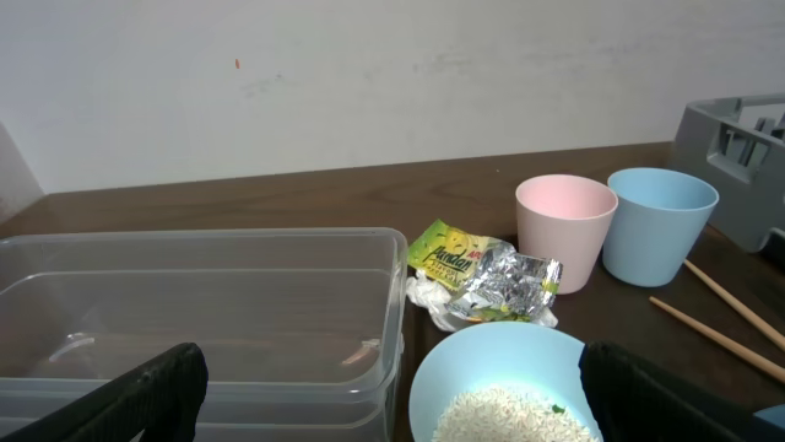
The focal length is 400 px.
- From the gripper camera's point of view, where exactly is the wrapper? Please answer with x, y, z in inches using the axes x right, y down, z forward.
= 2.7, 1.6, 12.0
